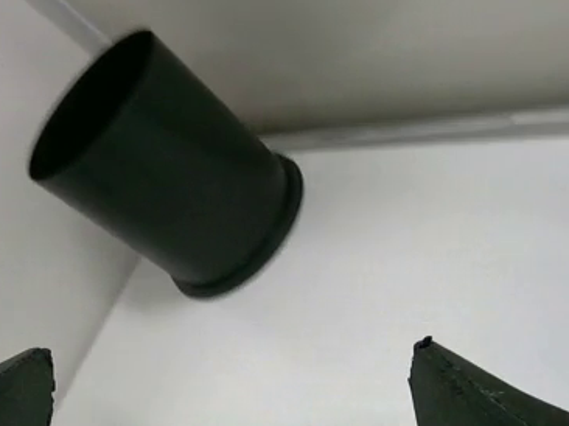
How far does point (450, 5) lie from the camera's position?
591 millimetres

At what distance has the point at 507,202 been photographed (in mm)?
582

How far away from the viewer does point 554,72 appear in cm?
60.0

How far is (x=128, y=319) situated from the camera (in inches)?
34.50

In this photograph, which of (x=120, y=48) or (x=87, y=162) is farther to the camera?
(x=120, y=48)

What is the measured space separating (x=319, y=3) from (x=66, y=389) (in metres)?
0.644

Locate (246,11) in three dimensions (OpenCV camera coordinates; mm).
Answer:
(-45, -230, 732)

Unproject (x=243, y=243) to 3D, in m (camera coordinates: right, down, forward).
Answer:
(-0.049, 0.037, 0.732)

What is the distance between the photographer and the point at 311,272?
690 mm

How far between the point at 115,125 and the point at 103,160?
0.127 feet

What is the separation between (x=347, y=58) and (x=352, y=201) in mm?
161

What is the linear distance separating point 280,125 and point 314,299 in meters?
0.330

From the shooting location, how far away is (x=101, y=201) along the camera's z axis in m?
0.650

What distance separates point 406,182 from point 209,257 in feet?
0.796

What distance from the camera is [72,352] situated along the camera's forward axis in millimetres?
899

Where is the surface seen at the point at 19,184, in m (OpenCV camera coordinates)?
(-0.374, -0.041, 0.855)

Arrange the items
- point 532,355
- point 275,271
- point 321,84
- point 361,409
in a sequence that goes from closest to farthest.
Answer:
point 532,355, point 361,409, point 275,271, point 321,84

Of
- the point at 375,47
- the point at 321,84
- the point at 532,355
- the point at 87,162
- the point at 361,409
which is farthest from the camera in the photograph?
the point at 321,84

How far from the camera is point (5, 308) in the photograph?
83.8 centimetres

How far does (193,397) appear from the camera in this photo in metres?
0.693

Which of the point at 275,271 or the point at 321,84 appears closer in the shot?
the point at 275,271

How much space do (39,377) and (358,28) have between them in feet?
1.971
